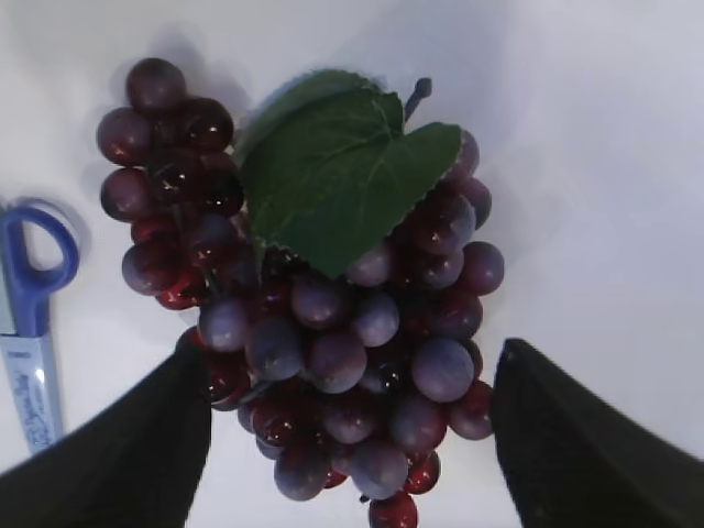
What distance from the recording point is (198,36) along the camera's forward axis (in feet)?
0.578

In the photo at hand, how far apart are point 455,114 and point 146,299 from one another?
13.9cm

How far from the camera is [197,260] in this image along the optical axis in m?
0.174

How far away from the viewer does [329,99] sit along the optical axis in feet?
0.566

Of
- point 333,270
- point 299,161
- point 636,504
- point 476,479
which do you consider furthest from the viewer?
point 476,479

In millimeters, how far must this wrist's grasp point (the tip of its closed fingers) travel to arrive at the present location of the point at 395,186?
42

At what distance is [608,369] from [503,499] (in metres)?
0.087

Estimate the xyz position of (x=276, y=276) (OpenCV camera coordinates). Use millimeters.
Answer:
(-25, 11, 171)

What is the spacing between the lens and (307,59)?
0.179 metres

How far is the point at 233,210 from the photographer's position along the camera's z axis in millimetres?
183

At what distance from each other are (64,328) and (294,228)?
139 millimetres

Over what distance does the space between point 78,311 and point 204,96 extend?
10.4cm

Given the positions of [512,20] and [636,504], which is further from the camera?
[512,20]

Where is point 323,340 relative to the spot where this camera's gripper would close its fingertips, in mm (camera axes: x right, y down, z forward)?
(-8, 3, 38)

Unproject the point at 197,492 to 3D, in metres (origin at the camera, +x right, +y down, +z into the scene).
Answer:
(-0.075, 0.119, 0.261)

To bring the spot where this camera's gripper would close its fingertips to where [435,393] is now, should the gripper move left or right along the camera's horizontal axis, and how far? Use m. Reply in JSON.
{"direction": "right", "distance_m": 0.025}

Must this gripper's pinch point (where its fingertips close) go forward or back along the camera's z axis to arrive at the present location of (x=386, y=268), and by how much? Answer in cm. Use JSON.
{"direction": "forward", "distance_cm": 3.6}

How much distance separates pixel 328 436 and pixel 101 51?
5.86 inches

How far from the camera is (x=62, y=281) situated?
0.678 feet

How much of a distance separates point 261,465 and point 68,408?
8.9cm

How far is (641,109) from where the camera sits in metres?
0.184

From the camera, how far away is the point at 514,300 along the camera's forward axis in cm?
21.6

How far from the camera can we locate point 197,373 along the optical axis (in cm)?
10.6

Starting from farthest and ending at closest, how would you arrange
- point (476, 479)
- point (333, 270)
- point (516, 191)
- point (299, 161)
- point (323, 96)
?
point (476, 479) > point (516, 191) > point (323, 96) > point (299, 161) > point (333, 270)

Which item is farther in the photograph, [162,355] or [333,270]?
[162,355]

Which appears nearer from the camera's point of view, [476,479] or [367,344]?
[367,344]

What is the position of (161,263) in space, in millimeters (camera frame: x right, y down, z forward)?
(-62, 7, 175)
